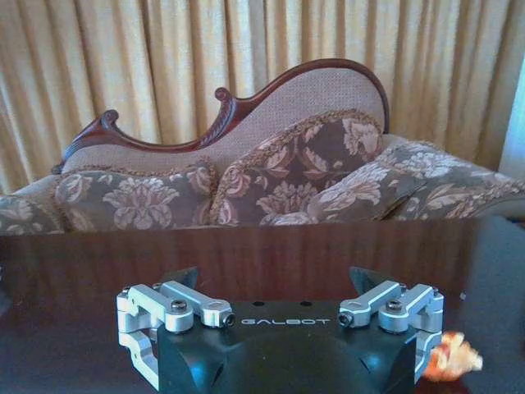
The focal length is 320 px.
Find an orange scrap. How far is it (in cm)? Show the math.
Position in the image: (450, 358)
Endpoints: (427, 379), (470, 345)
Size in pixels = sqrt((470 - 427)^2 + (379 - 345)^2) = 55 px
Real size: about 4.1 cm
Distance from the camera = focal length * real size / size in pixels = 320 * 4.1 / 55 = 23.9 cm
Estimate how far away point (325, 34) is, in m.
1.966
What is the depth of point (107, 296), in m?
0.327
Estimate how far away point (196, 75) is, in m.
2.016
